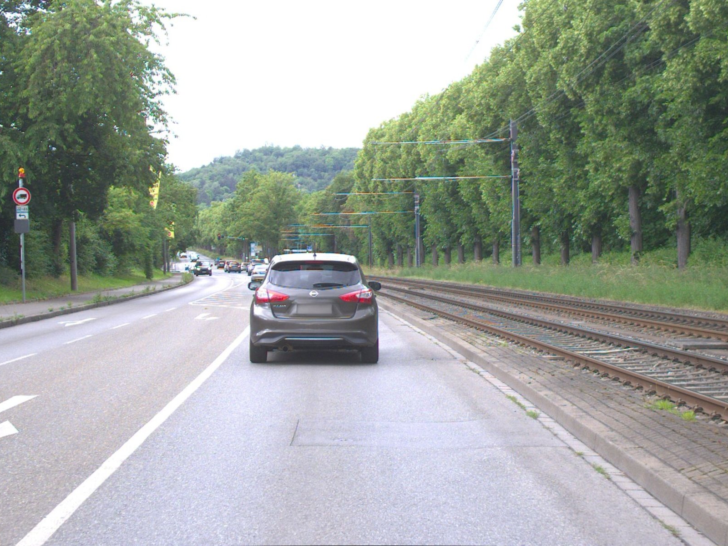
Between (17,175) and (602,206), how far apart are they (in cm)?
2643

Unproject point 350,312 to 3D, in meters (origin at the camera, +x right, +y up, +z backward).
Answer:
(-0.18, -0.51, -20.38)

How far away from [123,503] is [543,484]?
2755 mm

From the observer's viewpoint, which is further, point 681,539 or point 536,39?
point 536,39

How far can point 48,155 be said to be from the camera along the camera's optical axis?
56444 millimetres

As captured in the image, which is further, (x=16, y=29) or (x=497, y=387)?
(x=16, y=29)

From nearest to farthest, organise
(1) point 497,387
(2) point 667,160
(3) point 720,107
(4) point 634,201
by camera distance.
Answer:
(1) point 497,387, (3) point 720,107, (2) point 667,160, (4) point 634,201

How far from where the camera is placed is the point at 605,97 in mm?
62898

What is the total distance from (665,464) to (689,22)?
129ft

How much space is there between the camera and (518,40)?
79994 millimetres

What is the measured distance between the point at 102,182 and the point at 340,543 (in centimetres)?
5559

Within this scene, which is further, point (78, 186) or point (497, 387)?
point (78, 186)

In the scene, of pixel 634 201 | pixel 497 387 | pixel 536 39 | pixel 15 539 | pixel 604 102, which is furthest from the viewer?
pixel 536 39

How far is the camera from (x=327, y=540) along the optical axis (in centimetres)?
830

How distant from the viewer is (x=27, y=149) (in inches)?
2185

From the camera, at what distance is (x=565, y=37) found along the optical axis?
209 ft

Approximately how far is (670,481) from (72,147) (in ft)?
175

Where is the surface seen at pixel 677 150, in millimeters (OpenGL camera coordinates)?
(11484, 4442, -57175)

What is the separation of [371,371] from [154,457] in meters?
8.74

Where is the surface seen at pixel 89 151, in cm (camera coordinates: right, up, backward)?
(-1126, 494, -6382)

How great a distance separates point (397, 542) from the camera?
8189mm

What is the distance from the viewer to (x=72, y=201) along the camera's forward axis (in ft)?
212

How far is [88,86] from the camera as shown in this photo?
55.9 metres
